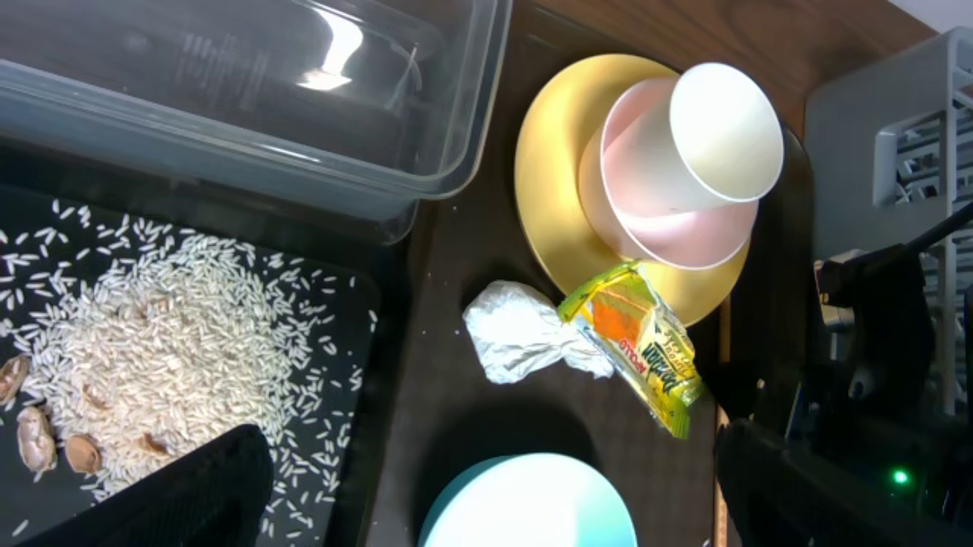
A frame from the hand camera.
Q1. What left/right and up/down correction puts the white bowl near (x=532, y=500) dead ahead of the jaws? In cm, please. A rough figure will do. Don't use digits.
A1. right two centimetres and down sixteen centimetres

Q2. What left/right and up/down correction puts the white cup near (x=694, y=160) dead ahead of the jaws? In cm, please. A rough figure will do. Don't use digits.
A2. right ten centimetres and up one centimetre

Q3. Along the gripper's axis, how far is the snack wrapper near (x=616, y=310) ahead of the jaws? In cm, please. A rough figure will do. Don't use digits.
A3. seventeen centimetres

Q4. how far left or right do the fingers have to go to be in line with the snack wrapper
In cm, please. A rough figure will do. Don't use digits.
A4. right seven centimetres

Q5. How far is it, along the gripper's heading, from the fingertips to the white bowl near (x=532, y=500)? In cm, please. A rough figure will do. Don't use digits.
A5. twelve centimetres

Q6. what's the forward distance to the white cup near (x=694, y=160) from the fingertips along the gripper's axis
In cm, please. A rough figure will do. Don't use digits.
A6. eighteen centimetres

